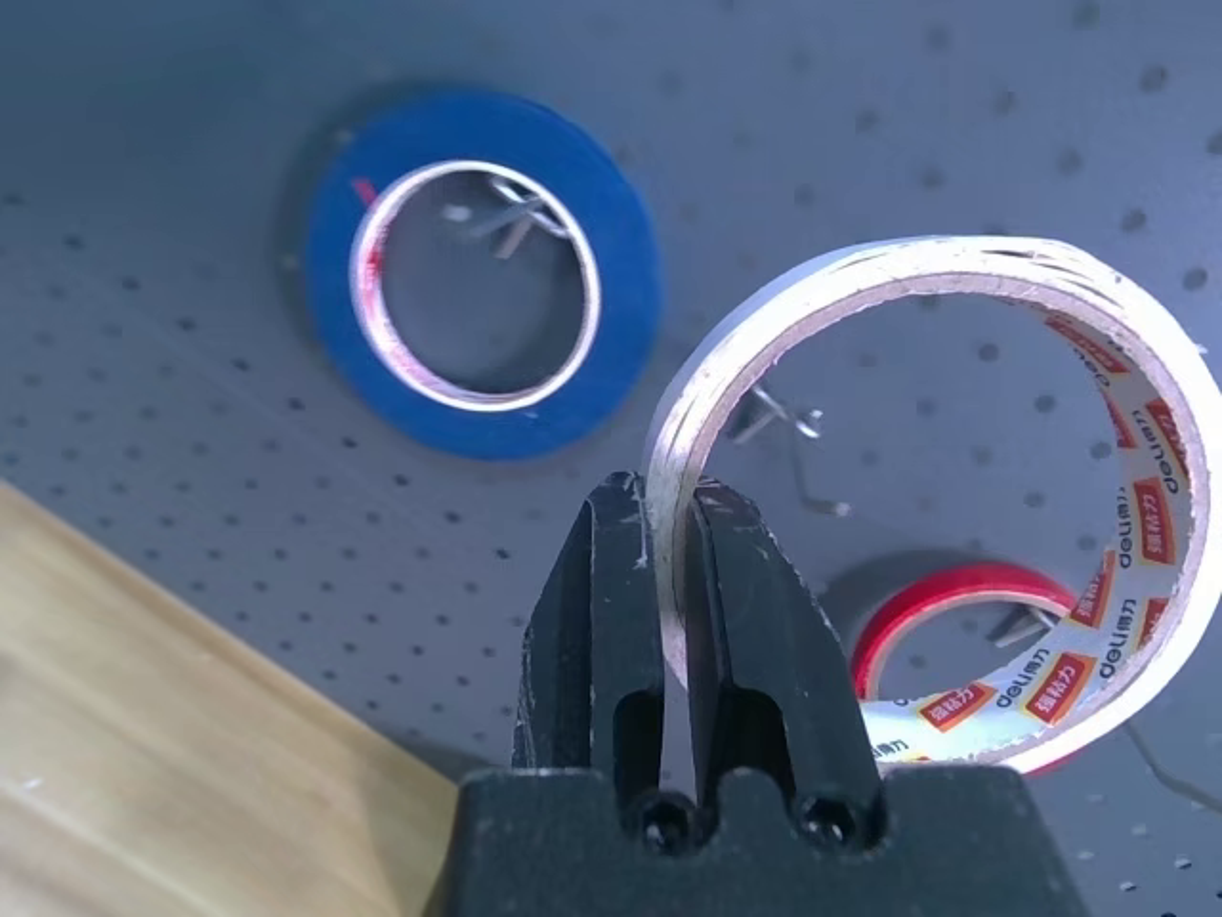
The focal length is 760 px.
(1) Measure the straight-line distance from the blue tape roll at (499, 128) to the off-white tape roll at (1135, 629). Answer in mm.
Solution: 198mm
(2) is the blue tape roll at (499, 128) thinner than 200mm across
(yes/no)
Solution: yes
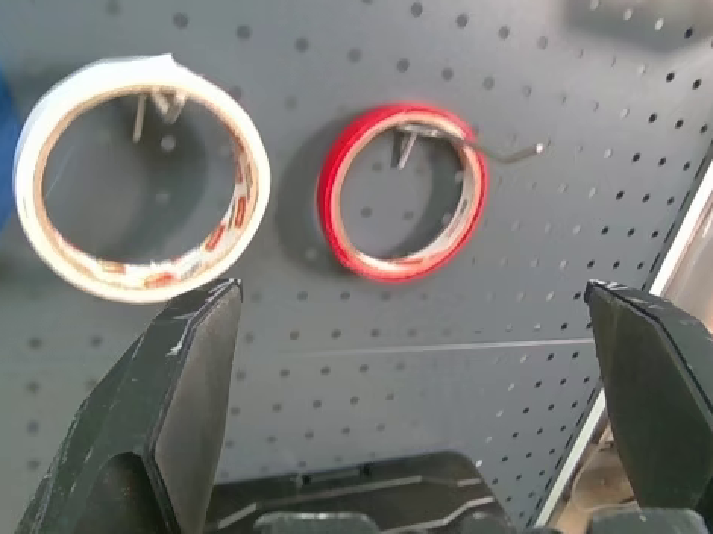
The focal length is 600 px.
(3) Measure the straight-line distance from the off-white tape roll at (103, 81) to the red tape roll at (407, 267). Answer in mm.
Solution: 170mm
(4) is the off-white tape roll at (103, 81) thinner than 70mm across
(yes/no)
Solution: no
